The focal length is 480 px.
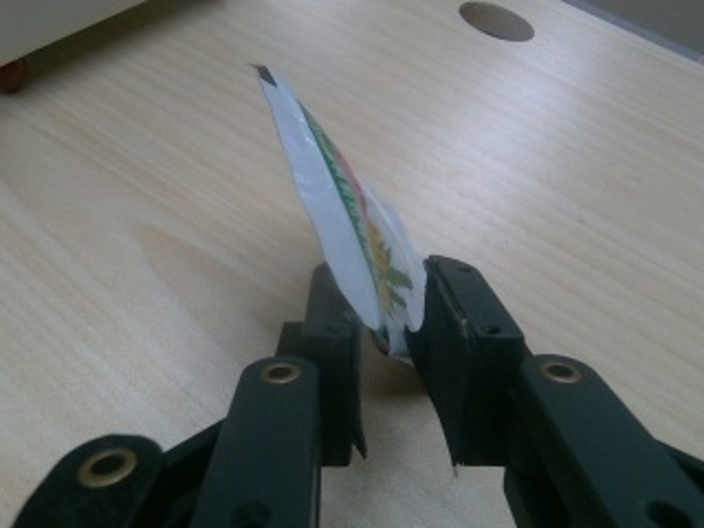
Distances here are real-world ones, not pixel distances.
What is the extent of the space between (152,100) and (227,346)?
11.2 centimetres

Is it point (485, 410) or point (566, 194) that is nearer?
point (485, 410)

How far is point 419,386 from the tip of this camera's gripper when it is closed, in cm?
3.8

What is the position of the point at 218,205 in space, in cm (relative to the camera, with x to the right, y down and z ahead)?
(-4.5, -2.0, 16.1)

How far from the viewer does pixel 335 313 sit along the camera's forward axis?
0.271ft

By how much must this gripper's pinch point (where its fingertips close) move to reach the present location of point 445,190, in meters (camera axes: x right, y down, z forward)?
(0.029, -0.036, 0.078)

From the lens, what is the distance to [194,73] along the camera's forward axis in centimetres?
20.2

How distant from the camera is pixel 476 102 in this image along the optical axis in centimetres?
23.6

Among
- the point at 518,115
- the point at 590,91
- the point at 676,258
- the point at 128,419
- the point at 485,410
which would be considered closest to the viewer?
the point at 485,410

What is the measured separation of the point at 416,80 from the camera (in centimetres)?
23.6

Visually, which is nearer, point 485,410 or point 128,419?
point 485,410

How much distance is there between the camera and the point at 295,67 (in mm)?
221

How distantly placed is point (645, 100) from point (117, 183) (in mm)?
283

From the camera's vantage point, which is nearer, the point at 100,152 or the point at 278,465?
the point at 278,465

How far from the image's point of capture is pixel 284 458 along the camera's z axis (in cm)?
5.4

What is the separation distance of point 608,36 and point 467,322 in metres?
0.333

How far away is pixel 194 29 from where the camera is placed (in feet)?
0.731

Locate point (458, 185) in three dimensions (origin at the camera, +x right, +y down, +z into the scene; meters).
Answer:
(0.043, -0.032, 0.194)

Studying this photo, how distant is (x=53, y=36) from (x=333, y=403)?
16.8 centimetres

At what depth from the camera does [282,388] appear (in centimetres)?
6.7

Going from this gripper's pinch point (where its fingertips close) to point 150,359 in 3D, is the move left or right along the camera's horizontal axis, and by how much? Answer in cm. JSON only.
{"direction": "left", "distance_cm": 6.0}

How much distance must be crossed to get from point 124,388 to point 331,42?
0.194m

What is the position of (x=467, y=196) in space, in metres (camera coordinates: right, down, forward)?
(0.046, -0.027, 0.191)

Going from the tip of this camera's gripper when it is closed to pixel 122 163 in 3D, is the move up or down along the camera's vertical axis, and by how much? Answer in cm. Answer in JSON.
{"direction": "up", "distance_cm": 4.1}

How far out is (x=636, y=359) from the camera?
16.0 cm

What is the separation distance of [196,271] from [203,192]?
0.033 meters

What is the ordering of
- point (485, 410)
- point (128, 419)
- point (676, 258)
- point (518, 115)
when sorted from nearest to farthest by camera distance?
point (485, 410)
point (128, 419)
point (676, 258)
point (518, 115)
